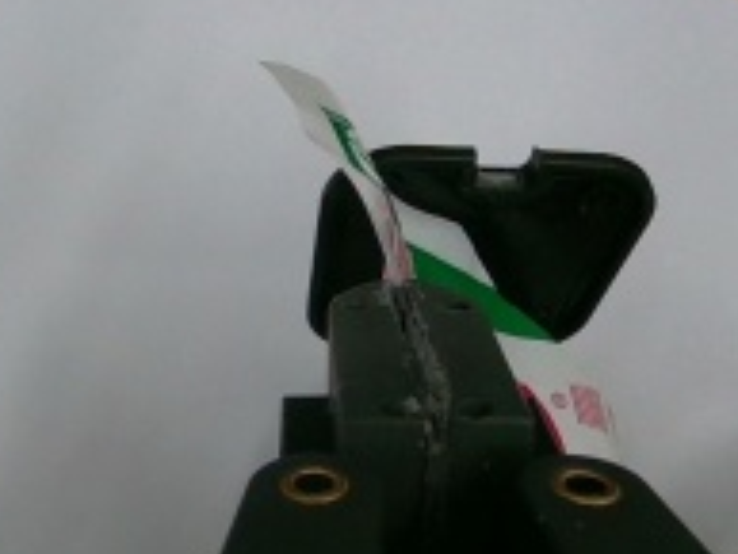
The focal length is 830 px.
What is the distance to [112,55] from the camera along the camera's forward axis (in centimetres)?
35.3

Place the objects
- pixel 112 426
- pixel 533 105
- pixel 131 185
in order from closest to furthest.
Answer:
pixel 112 426 → pixel 131 185 → pixel 533 105

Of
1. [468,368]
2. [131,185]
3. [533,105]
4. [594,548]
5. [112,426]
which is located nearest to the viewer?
[594,548]

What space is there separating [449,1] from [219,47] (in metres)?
0.11

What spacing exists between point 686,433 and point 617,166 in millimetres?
183

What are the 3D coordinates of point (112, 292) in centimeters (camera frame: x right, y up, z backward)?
(-10.0, -0.6, -31.7)

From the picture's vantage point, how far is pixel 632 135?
37.3cm

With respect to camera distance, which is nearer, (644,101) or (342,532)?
(342,532)

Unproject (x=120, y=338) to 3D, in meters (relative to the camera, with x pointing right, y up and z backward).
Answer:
(-0.095, -0.023, -0.312)

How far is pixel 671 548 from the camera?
65mm

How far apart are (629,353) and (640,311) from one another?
0.063ft

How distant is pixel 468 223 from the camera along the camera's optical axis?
0.623 ft

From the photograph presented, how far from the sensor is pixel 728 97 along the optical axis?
0.39m

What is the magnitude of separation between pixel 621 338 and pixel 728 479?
66mm

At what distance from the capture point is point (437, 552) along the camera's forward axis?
8.4 cm

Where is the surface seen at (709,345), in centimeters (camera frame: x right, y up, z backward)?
(13.7, -2.8, -34.2)

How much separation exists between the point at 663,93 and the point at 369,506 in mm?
354

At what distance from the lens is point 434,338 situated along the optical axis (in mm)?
104

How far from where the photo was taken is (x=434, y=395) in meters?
0.09

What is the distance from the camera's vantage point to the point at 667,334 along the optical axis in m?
0.34

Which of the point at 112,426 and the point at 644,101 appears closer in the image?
the point at 112,426

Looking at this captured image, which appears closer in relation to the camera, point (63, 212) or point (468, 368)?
point (468, 368)

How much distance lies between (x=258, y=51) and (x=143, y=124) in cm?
6.1
